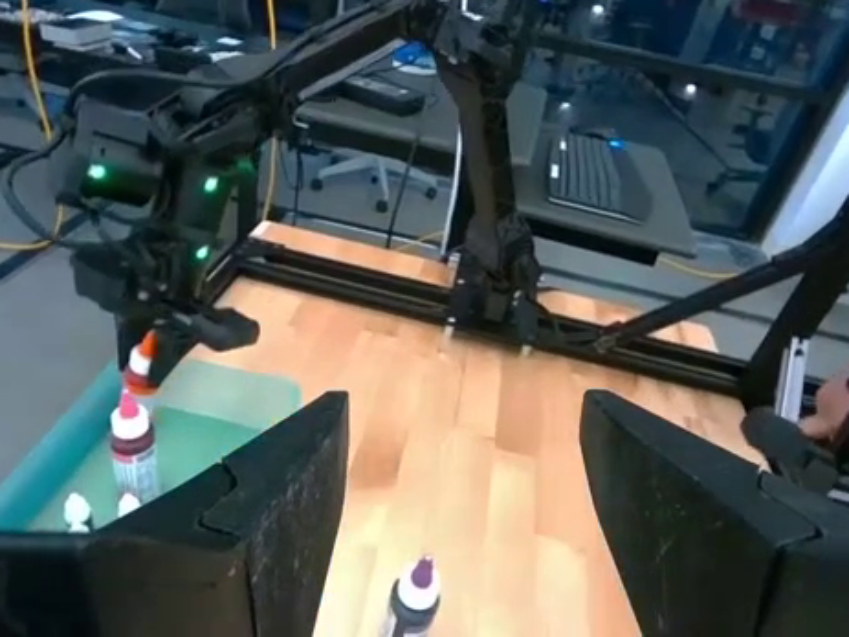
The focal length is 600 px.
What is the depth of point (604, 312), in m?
0.91
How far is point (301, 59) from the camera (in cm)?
48.2
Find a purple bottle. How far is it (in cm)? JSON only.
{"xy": [415, 599], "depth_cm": 39.8}
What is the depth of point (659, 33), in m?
3.38
